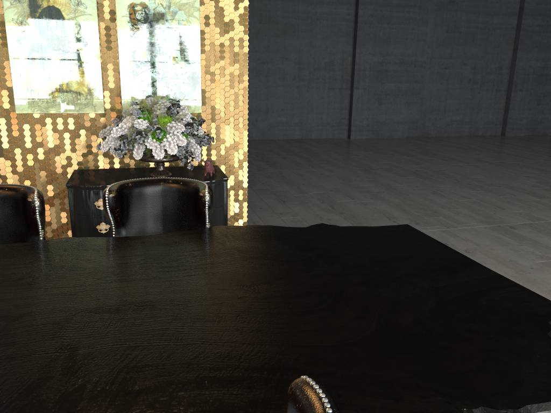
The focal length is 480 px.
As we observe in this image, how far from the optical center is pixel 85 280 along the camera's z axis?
161 cm

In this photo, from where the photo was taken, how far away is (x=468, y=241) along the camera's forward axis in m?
4.84

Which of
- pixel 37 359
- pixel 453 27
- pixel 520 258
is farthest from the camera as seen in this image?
pixel 453 27

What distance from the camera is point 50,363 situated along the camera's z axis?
1158mm

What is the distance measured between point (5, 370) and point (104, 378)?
245mm

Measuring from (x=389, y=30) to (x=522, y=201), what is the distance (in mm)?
6815

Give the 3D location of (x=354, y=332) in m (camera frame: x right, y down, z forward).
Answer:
(0.22, 0.36, 1.33)

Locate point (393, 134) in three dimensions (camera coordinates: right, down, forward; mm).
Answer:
(3084, -1757, 12514)

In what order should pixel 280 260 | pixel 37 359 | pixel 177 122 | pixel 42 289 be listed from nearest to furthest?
pixel 37 359 < pixel 42 289 < pixel 280 260 < pixel 177 122

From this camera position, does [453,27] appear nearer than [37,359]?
No

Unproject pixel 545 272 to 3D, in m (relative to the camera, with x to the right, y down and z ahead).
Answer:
(2.32, 0.61, 4.11)

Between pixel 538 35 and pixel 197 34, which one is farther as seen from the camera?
pixel 538 35

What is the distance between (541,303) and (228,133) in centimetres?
350

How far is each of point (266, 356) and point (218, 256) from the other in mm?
697

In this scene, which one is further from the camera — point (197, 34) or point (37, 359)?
point (197, 34)

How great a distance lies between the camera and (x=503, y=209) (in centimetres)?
603

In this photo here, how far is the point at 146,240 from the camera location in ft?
6.56

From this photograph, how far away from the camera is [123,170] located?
4287 millimetres

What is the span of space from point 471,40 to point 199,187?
41.0 feet

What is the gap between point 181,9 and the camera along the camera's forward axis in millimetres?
4197

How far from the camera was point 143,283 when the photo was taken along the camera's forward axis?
5.26 feet

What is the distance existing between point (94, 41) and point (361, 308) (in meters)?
3.60

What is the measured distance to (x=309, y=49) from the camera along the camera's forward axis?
37.7ft
